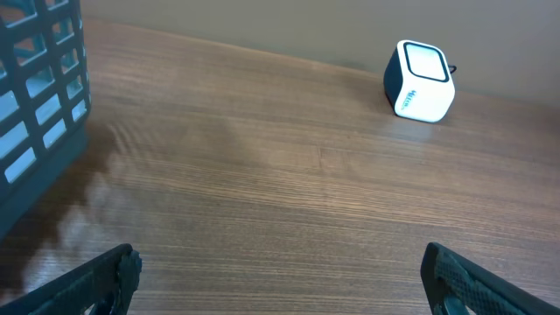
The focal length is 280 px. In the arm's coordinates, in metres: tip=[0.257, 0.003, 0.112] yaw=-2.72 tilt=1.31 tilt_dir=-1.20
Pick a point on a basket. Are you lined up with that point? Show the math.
Basket: at (45, 97)
Spot straight below the gripper: below the image
Error right in the image ≈ -0.159 m
Error up in the image ≈ 0.127 m
Image right, in the arm's axes = (cos(yaw), sin(yaw)) = (cos(-2.72), sin(-2.72)) = (-0.912, -0.409)
Image up, in the arm's axes = (-sin(yaw), cos(yaw)) = (0.409, -0.912)
Move = error right × image right + error up × image up = -0.159 × (-0.912, -0.409) + 0.127 × (0.409, -0.912) = (0.197, -0.051) m
Goal = tip + move = (0.257, 0.003) + (0.197, -0.051) = (0.454, -0.048) m
Distance to move = √(0.197² + (-0.051)²) = 0.203 m
Lined up (within 0.02 m)? 0.203 ≥ 0.02, so no
